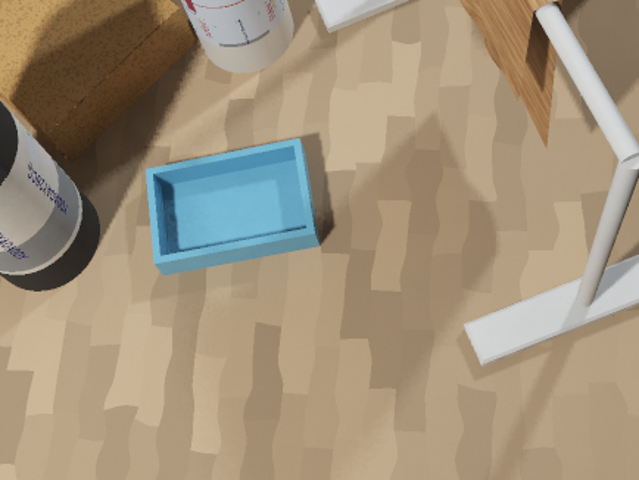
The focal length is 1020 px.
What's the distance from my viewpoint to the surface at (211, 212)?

Close to 30.0 in.

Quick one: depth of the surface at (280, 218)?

29.6 in or so.

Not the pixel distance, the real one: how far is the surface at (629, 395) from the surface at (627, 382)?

That's roughly 0.3 in.

